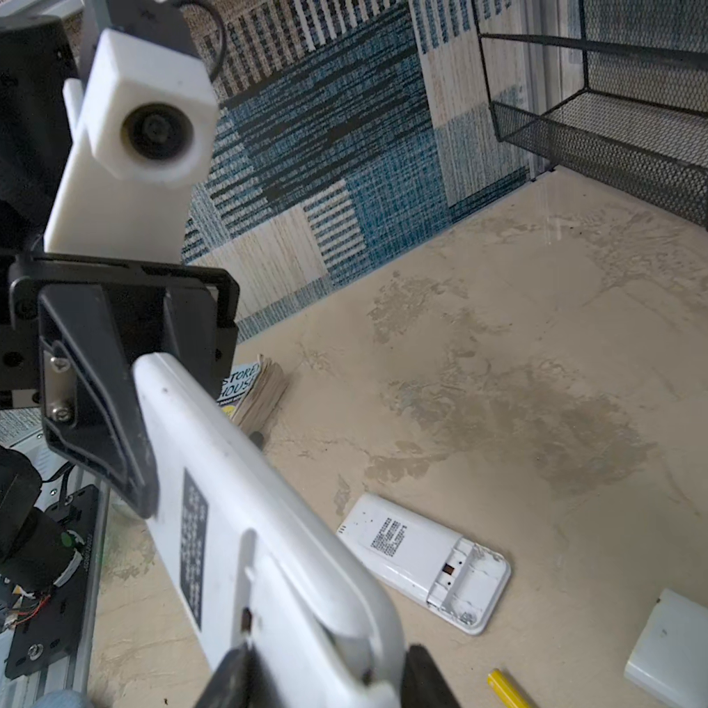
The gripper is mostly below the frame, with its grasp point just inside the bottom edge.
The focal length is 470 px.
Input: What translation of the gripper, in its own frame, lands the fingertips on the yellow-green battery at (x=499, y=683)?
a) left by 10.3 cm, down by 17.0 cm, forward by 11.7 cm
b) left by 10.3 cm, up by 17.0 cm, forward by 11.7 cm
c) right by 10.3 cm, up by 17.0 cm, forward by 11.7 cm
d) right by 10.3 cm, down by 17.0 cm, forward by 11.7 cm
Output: d
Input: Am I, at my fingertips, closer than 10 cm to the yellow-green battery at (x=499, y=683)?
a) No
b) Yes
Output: a
